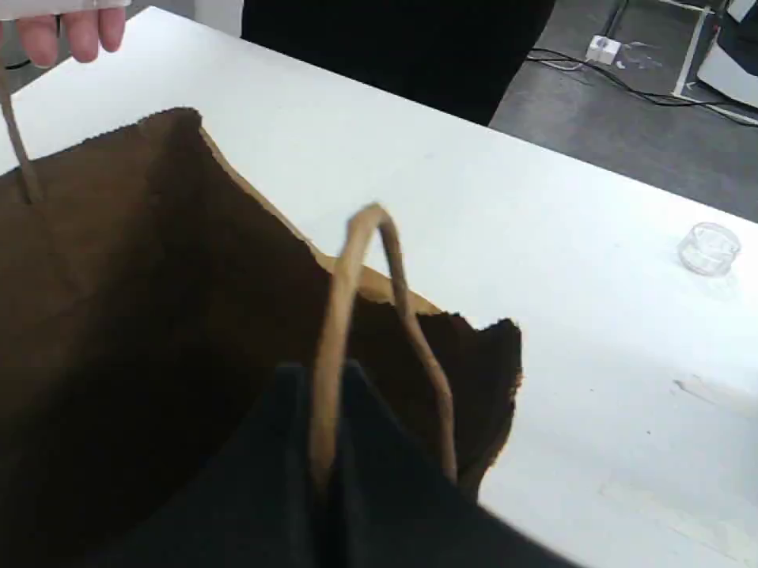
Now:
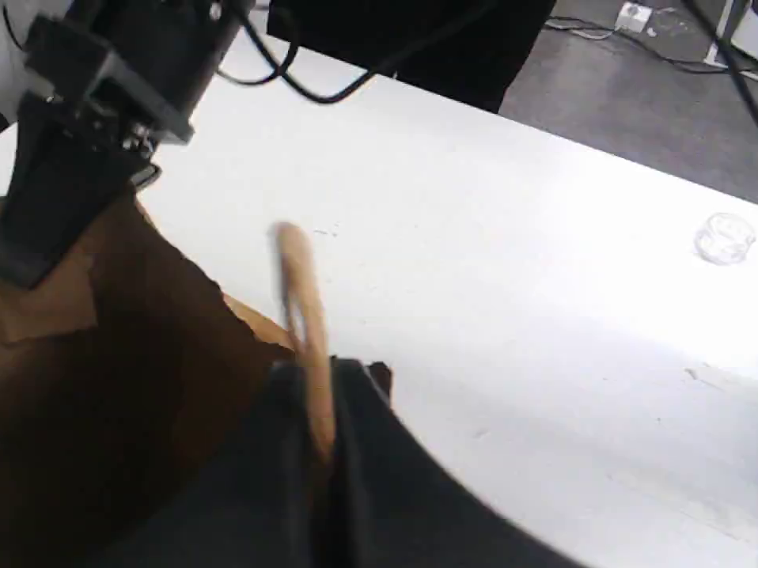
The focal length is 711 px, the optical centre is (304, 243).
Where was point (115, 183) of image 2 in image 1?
moved
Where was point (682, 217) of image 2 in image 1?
[665, 228]
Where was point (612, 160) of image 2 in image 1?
[593, 170]
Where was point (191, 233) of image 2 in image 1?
hidden
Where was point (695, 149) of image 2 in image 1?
[665, 178]
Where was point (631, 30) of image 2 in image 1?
[601, 62]
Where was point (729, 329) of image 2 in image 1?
[717, 340]
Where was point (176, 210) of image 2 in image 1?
hidden
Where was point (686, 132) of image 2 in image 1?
[656, 162]
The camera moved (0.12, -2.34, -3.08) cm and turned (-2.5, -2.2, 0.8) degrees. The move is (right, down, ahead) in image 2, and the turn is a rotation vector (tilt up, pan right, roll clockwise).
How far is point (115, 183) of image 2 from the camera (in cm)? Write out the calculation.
Same point in image 1: it moved, so can't triangulate
Depth ≈ 26.9 cm
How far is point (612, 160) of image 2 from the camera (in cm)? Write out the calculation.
Same point in image 1: (593, 170)
Lens distortion: small
With the camera's turn undone = (593, 170) rotated by (2.5, 2.2, -0.8) degrees = (626, 133)
Disparity in y = 133 - 160 = -27 px
Pixels from centre = 133 - 243 = -110 px
Depth = (focal length · move down - pixels from centre · move ahead) / disparity = (711 · (-2.34) - (-110) · (-3.08)) / (-27) = (-1663.74 - 338.8) / (-27) = -2002.54 / (-27) = 74.2 cm
